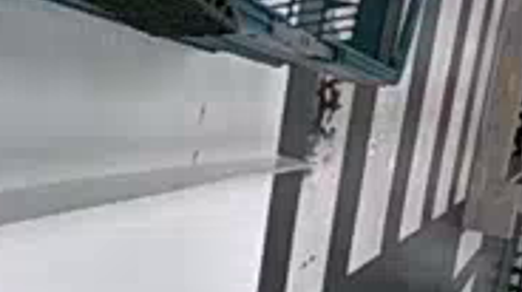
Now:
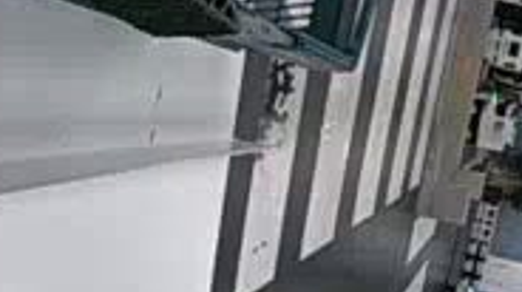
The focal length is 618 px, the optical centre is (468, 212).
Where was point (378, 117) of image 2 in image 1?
[424, 131]
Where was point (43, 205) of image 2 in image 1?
[85, 227]
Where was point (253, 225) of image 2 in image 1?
[302, 240]
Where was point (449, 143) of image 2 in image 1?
[495, 156]
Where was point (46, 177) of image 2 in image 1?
[85, 199]
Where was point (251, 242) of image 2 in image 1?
[299, 256]
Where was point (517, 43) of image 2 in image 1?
out of view
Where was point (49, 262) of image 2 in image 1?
[91, 284]
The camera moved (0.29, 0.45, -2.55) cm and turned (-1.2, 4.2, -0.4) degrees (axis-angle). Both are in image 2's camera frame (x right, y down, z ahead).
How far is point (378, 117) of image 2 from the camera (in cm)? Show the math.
Same point in image 1: (424, 131)
Lens distortion: small
Corrected for the turn = (424, 131) rotated by (1.2, -4.2, 0.4) degrees = (379, 117)
Shift in x = 379 - 378 = 1 px, too small to triangulate
Estimated depth ≈ 425.4 cm
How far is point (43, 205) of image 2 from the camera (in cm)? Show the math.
Same point in image 1: (85, 227)
Lens distortion: small
Corrected for the turn = (85, 227) rotated by (1.2, -4.2, 0.4) degrees = (19, 212)
Shift in x = 19 - 43 = -24 px
Pixels from centre = 19 - 468 = -449 px
Depth = (focal length × move right - pixels from centre × move ahead) / shift = (618 × 0.29 - (-449) × (-2.55)) / (-24) = (179.22 - 1144.95) / (-24) = -965.73 / (-24) = 40.2 cm
